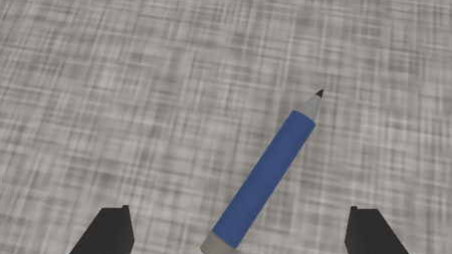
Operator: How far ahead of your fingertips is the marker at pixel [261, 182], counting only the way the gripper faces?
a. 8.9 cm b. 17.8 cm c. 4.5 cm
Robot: a
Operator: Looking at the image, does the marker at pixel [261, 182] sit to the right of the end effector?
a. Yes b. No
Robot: a
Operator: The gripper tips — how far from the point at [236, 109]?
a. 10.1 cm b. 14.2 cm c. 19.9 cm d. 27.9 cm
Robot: b
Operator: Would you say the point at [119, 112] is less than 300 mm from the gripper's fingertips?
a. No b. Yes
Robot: b
